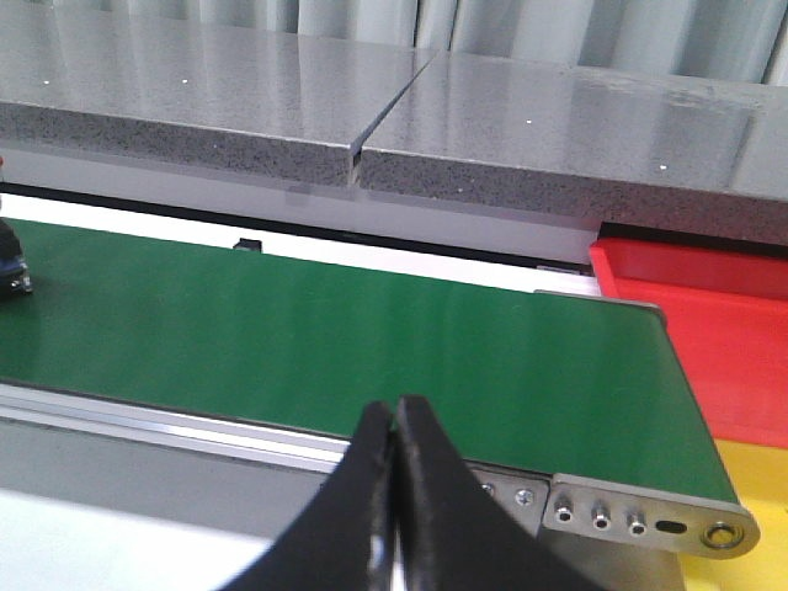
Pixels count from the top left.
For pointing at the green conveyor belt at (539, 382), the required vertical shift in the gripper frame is down.
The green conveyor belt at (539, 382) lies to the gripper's right.
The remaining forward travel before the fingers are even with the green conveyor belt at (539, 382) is 16 cm.
